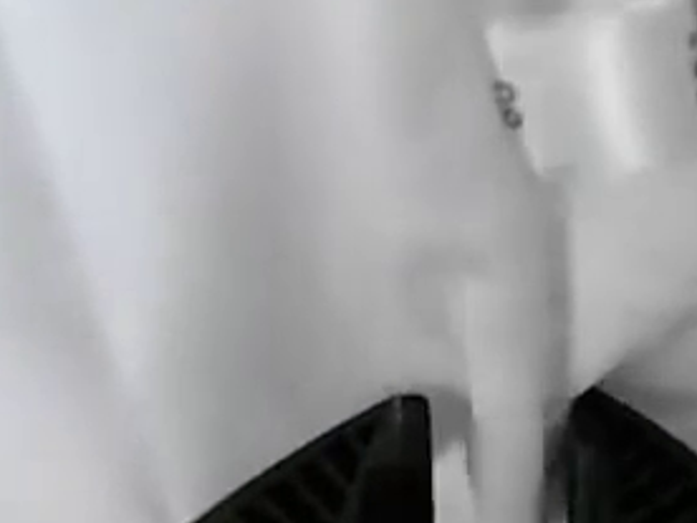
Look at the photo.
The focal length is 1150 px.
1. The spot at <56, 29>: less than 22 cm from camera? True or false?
True
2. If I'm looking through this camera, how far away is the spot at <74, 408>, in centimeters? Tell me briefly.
In camera coordinates, the spot at <74, 408> has a depth of 14.4 cm.
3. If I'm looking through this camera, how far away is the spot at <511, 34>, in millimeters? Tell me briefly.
From where the picture was taken, the spot at <511, 34> is about 111 mm away.
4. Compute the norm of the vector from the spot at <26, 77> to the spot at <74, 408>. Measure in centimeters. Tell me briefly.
Going straight from the spot at <26, 77> to the spot at <74, 408> covers 4.2 cm.
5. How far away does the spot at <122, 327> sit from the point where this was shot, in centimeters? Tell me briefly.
Measured from the camera, the spot at <122, 327> is 13.7 cm away.
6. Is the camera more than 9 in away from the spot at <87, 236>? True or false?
False
